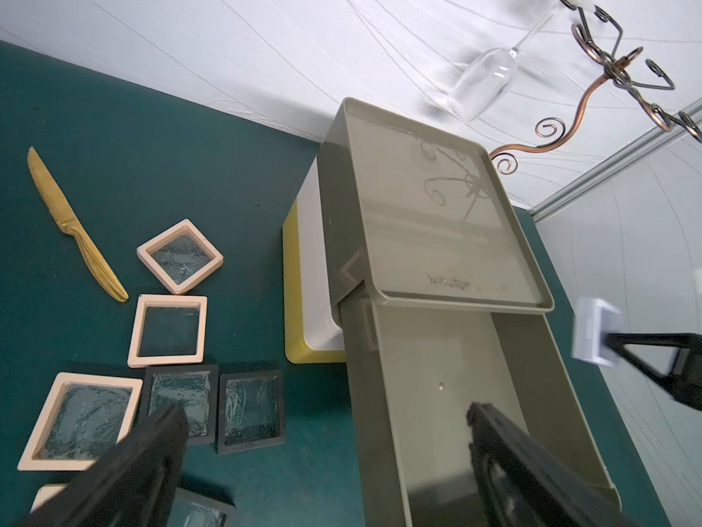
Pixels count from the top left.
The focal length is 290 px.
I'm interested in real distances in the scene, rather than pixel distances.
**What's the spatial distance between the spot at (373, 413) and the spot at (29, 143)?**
My estimate is 48.4 cm.

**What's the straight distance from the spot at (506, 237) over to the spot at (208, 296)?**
~33.8 cm

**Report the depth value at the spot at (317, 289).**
Around 28.9 cm.

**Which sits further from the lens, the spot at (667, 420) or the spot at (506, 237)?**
The spot at (667, 420) is more distant.

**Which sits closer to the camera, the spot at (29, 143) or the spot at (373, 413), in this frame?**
The spot at (373, 413), it seems.

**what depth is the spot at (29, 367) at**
Maybe 24.8 cm.

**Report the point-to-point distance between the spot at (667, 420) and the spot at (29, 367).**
Estimated: 95.8 cm.

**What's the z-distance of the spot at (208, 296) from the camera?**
34.9 cm, roughly.

